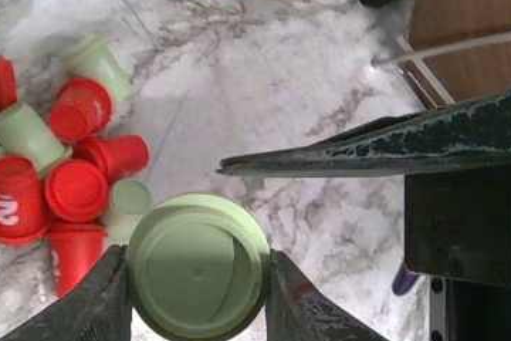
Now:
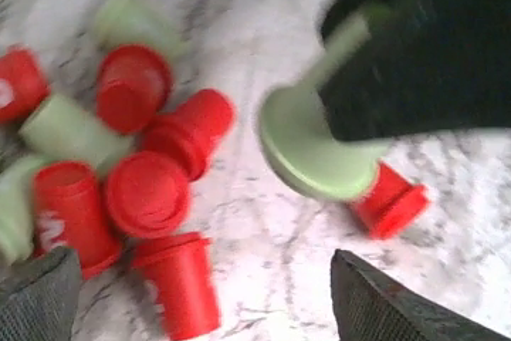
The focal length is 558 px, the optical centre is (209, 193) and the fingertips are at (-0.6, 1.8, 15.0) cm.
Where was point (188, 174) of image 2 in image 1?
[107, 187]
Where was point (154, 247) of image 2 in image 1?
[65, 228]
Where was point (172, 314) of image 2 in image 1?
[65, 280]
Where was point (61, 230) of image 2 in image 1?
[14, 210]
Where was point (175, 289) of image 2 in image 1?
[76, 266]
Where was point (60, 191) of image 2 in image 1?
[14, 178]
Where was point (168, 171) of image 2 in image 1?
[94, 181]
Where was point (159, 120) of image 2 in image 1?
[96, 142]
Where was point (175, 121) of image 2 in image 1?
[107, 149]
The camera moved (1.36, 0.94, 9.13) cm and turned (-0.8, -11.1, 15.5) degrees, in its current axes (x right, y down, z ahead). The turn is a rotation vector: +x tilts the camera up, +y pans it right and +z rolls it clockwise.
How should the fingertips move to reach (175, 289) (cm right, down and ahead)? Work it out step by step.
In image 1: (76, 266)
Lens distortion: small
With the camera's turn undone = (76, 266) rotated by (0.8, 11.1, -15.5) degrees = (208, 274)
Parallax in x = 208 - 175 = 33 px
Pixels from centre = 208 - 209 = -1 px
Depth = (focal length * move right - pixels from centre * move ahead) / parallax = (558 * 1.36 - (-1) * 9.13) / 33 = (758.88 - (-9.13)) / 33 = 768.01 / 33 = 23.3 cm
Right of the camera = (x - centre x) * depth / focal length = (175 - 209) * 23.3 / 558 = -1.4 cm
Down from the camera = (y - centre y) * depth / focal length = (289 - 193) * 23.3 / 558 = 4.0 cm
From the fingertips = (right, down, depth) - fingertips = (-1.4, 4.0, 23.3) - (-0.6, 1.8, 15.0) = (-0.8, 2.2, 8.3) cm
If I closed now, would that point be between the fingertips? no
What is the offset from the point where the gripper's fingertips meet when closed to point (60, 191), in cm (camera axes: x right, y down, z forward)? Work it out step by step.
In image 1: (14, 178)
Lens distortion: small
With the camera's turn undone = (14, 178) rotated by (0.8, 11.1, -15.5) degrees = (130, 207)
Parallax in x = 130 - 60 = 70 px
Pixels from centre = 130 - 209 = -79 px
Depth = (focal length * move right - pixels from centre * move ahead) / parallax = (558 * 1.36 - (-79) * 9.13) / 70 = (758.88 - (-721.27)) / 70 = 1480.15 / 70 = 21.1 cm
Right of the camera = (x - centre x) * depth / focal length = (60 - 209) * 21.1 / 558 = -5.6 cm
Down from the camera = (y - centre y) * depth / focal length = (191 - 193) * 21.1 / 558 = -0.1 cm
From the fingertips = (right, down, depth) - fingertips = (-5.6, -0.1, 21.1) - (-0.6, 1.8, 15.0) = (-5.0, -1.9, 6.1) cm
If I closed now, would that point be between the fingertips? no
